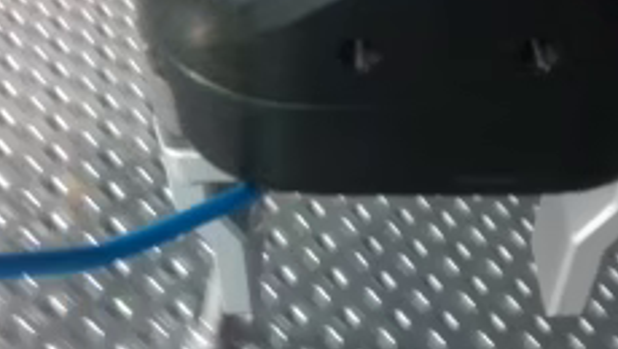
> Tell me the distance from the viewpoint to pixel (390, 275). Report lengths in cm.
Pixel (390, 275) sits about 31.2 centimetres away.
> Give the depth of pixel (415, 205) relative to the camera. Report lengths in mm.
I'd say 353 millimetres.
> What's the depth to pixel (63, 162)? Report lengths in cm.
It's about 31.7 centimetres away.
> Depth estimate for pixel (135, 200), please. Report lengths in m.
Roughly 0.310 metres.
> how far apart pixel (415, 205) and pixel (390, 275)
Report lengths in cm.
approx 5.1 centimetres
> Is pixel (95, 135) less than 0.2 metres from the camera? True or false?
false
